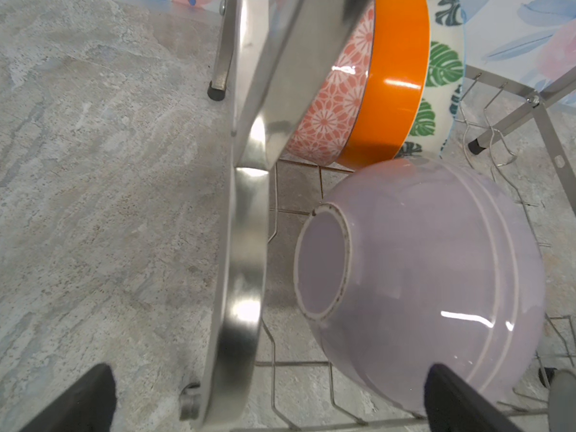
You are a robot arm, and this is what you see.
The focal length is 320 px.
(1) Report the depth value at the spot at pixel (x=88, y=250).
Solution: The camera is 20.9cm from the spot at pixel (x=88, y=250).
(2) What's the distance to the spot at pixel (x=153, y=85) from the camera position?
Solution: Looks like 27.0cm.
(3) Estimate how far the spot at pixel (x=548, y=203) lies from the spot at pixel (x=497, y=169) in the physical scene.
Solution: roughly 7.8cm
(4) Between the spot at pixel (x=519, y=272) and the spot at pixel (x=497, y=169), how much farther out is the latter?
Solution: Around 27.5cm deeper.
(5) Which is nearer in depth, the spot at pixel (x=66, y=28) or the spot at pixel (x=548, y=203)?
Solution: The spot at pixel (x=66, y=28) is the nearer one.
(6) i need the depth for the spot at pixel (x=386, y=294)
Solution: Somewhere near 12.7cm.
